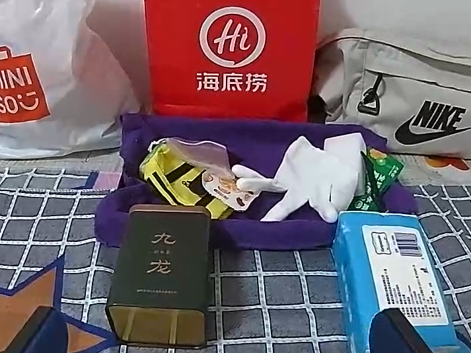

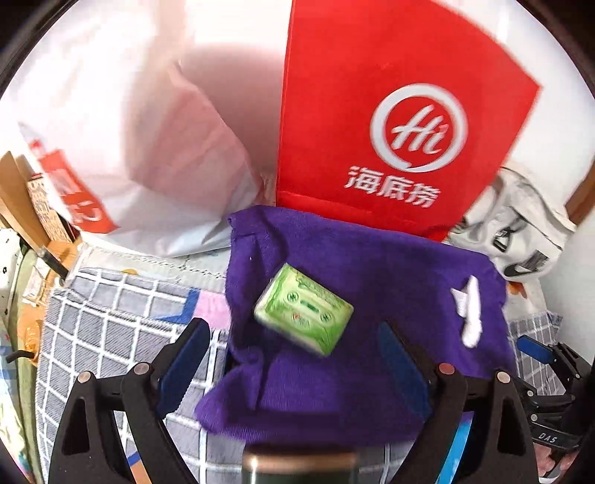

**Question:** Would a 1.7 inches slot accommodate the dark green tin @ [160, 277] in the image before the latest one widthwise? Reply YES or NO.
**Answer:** NO.

